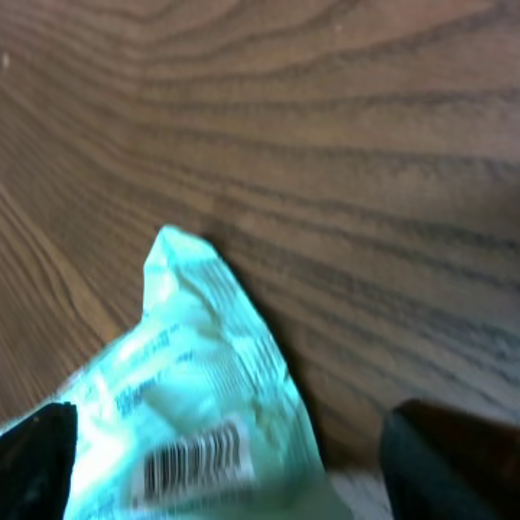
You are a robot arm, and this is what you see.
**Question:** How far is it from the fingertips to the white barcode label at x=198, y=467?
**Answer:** Around 1.1 cm.

